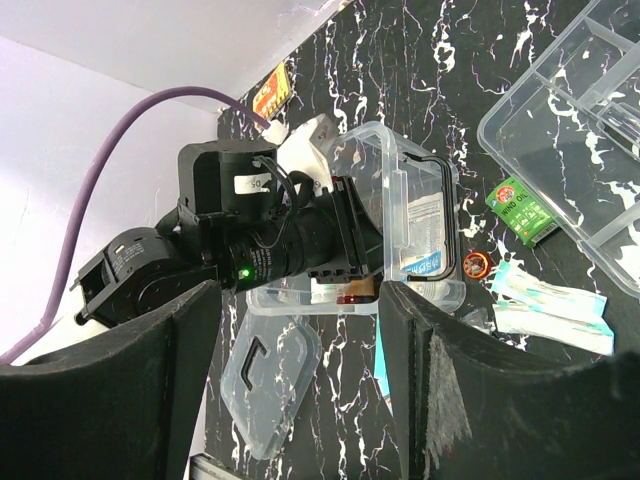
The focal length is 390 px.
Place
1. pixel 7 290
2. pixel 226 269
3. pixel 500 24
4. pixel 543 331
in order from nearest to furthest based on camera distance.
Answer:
pixel 226 269 → pixel 543 331 → pixel 500 24 → pixel 7 290

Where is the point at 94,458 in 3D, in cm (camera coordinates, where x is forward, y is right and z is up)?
(6.5, -3.8, -3.6)

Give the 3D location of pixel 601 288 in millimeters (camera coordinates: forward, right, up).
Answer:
(298, 215, -34)

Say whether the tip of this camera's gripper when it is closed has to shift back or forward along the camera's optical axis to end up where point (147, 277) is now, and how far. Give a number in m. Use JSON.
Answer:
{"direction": "forward", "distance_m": 0.106}

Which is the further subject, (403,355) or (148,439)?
(403,355)

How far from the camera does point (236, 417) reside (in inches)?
25.35

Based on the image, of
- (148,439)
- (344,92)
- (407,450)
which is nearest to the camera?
(148,439)

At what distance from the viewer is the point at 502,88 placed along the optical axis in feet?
1.253

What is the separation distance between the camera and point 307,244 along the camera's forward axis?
32.7cm

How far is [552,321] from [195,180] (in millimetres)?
295

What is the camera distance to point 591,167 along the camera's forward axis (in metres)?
0.314

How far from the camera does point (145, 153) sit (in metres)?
0.801

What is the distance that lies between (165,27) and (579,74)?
636 millimetres

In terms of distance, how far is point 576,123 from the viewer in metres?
0.327

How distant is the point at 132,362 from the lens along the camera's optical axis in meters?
0.075

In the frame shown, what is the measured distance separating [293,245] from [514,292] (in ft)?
0.651

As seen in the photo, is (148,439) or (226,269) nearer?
(148,439)

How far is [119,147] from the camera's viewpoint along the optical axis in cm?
76.9

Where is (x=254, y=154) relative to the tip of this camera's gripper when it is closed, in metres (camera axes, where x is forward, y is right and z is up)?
(0.131, -0.039, 0.080)

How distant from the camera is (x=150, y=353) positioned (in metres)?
0.083

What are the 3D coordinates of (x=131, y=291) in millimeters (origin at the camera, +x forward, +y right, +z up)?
(252, -122, -31)

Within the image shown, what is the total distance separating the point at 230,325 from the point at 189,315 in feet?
2.108

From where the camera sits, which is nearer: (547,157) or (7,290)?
(547,157)

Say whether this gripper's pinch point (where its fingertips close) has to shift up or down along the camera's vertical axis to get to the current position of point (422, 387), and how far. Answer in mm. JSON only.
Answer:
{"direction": "down", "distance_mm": 17}

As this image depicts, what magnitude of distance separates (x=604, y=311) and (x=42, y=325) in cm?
40.5

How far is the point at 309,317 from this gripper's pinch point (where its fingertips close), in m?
0.414

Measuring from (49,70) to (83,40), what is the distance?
0.088m
